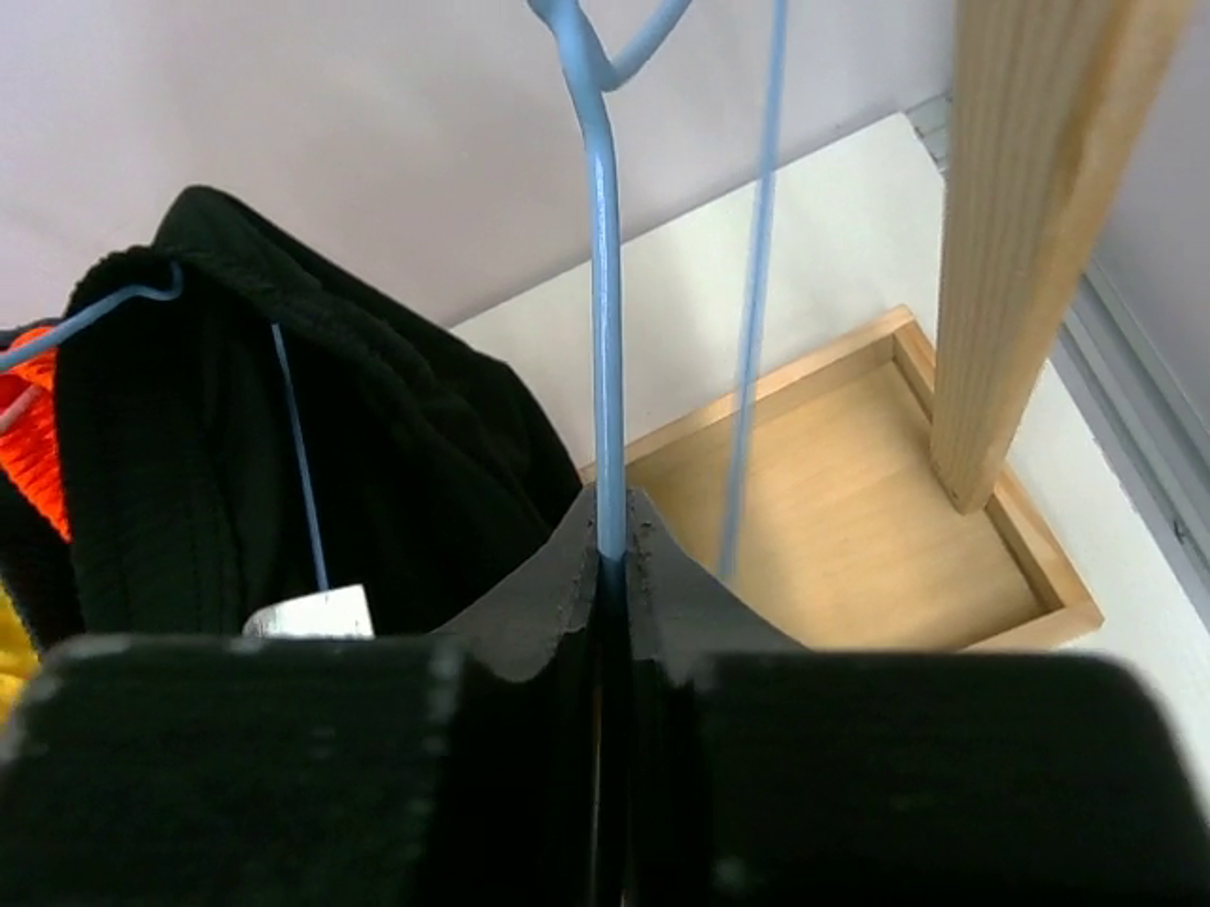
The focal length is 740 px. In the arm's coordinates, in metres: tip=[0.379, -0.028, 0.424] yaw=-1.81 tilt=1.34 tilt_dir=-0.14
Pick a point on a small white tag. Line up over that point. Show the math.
Small white tag: at (312, 615)
Spot straight below the gripper: (840, 719)
Error right in the picture ≈ -0.106 m
Error up in the picture ≈ 0.001 m
Picture right, in the arm's axes = (cos(yaw), sin(yaw)) = (cos(-1.81), sin(-1.81)) = (-0.237, -0.972)
Picture up, in the arm's axes = (-sin(yaw), cos(yaw)) = (0.972, -0.237)
Move = error right · picture right + error up · picture up = -0.106 · (-0.237, -0.972) + 0.001 · (0.972, -0.237) = (0.026, 0.103) m
Target = tip + move = (0.379, -0.028) + (0.026, 0.103) = (0.405, 0.075) m
Distance to move = √(0.026² + 0.103²) = 0.106 m
Already lined up (within 0.02 m)? 0.106 ≥ 0.02, so no
